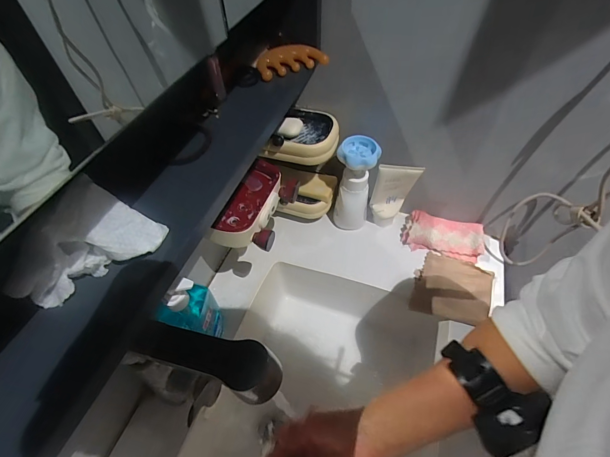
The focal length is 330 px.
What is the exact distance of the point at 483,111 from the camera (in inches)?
19.17

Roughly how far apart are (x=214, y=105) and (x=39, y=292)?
26.5cm

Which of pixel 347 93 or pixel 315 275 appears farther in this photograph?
pixel 315 275

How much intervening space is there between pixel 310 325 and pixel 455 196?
1.236 feet

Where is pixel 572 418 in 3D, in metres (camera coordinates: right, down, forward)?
(0.216, 0.153, 0.266)

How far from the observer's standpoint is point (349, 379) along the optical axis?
59.8cm

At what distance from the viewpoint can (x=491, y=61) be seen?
469 millimetres

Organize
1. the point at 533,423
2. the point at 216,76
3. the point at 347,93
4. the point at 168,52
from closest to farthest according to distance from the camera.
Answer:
the point at 533,423 → the point at 216,76 → the point at 347,93 → the point at 168,52

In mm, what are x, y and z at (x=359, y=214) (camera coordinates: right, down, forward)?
(107, -27, 651)

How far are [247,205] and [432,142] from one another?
1.060 feet

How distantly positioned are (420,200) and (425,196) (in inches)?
0.53

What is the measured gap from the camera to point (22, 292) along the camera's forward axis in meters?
0.224

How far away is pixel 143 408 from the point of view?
1.548ft

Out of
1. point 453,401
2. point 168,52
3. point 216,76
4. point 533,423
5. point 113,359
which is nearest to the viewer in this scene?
point 113,359

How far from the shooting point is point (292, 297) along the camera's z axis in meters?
0.683

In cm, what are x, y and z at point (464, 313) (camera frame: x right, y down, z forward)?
(27.0, 14.4, 55.7)

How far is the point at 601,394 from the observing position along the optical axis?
9.48 inches

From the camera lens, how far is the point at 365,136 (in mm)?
573

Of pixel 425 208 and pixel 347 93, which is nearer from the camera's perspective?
pixel 347 93

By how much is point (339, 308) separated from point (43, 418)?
52.2cm

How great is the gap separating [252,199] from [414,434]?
0.360m

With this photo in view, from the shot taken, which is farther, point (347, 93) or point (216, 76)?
point (347, 93)

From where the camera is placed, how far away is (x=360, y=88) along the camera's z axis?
0.536 metres
